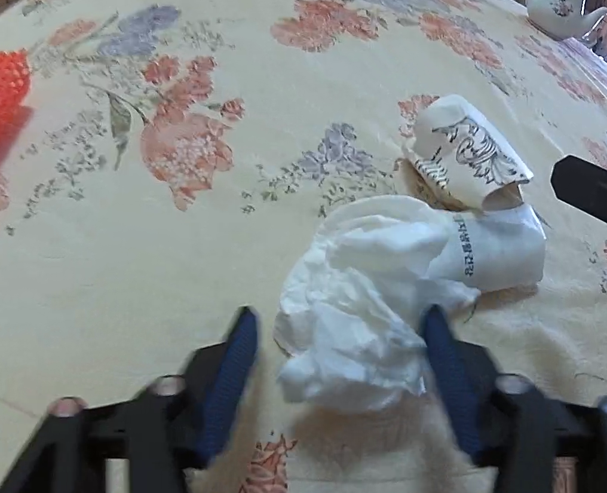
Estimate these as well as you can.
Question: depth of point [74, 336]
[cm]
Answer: Maybe 12.4 centimeters.

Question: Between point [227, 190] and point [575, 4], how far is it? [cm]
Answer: It's about 79.8 centimeters.

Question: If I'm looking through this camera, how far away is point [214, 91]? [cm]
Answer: Estimated at 22.2 centimeters.

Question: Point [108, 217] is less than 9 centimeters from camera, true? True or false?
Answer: False

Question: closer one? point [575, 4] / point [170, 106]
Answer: Point [170, 106] is closer.

